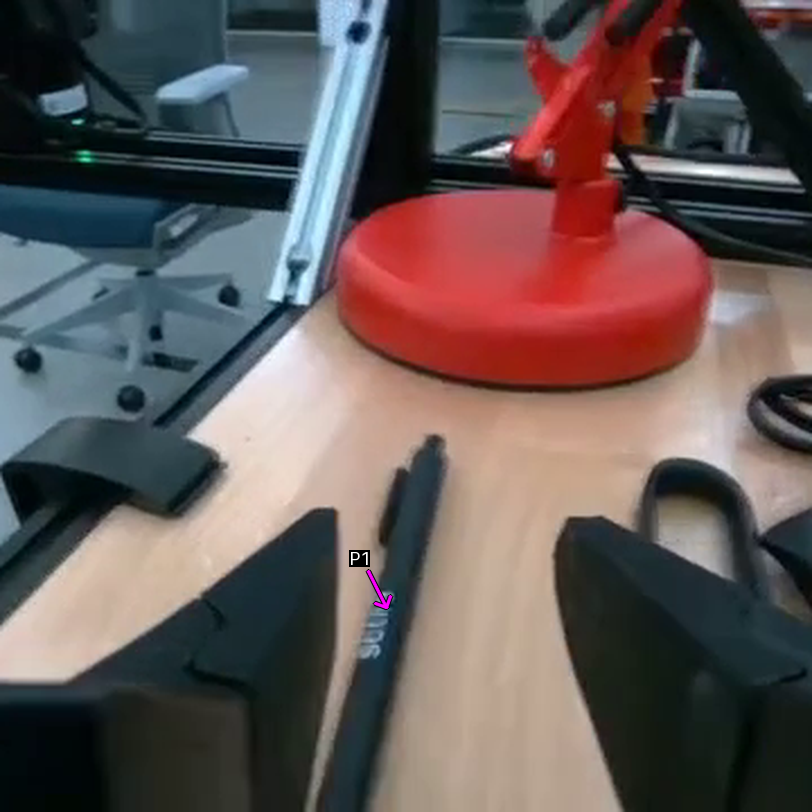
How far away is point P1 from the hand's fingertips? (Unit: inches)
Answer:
2.2 inches
